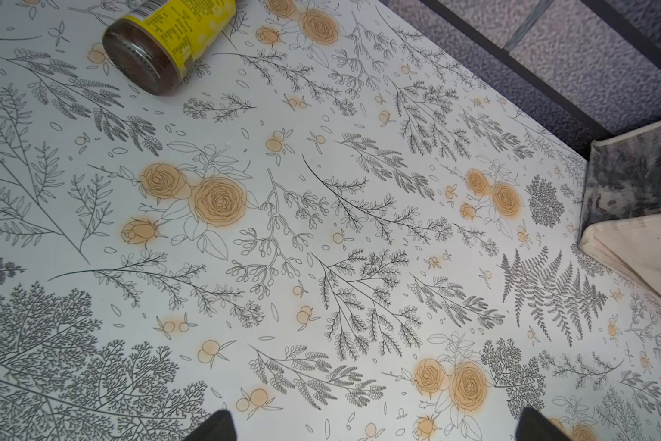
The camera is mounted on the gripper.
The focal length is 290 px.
For a straight-on approach to the jar @ [168, 39], what lateral and vertical repositioning does the gripper need first? Round it.
left 14 cm / up 12 cm

Distance the end effector must still advance to draw level with the jar @ [168, 39]? Round it.
~18 cm

